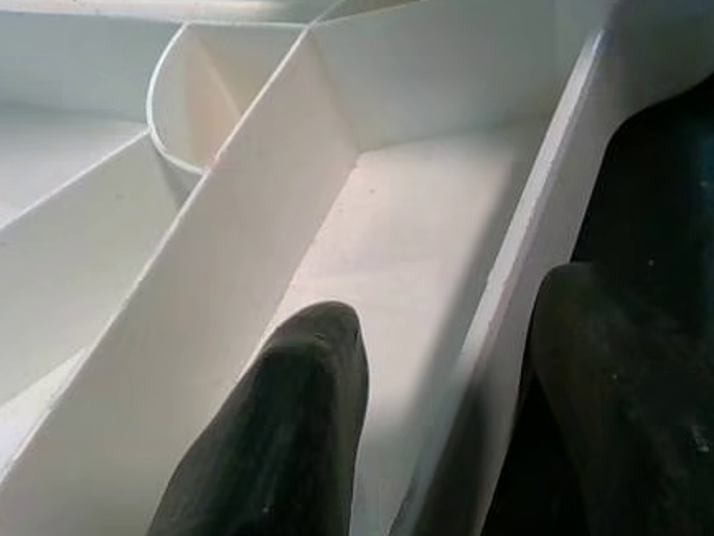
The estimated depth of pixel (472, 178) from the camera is 0.157 metres.
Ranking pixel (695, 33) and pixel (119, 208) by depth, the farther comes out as pixel (119, 208).
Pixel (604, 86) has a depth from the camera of 0.130 metres.
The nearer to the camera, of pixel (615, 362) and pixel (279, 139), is pixel (615, 362).
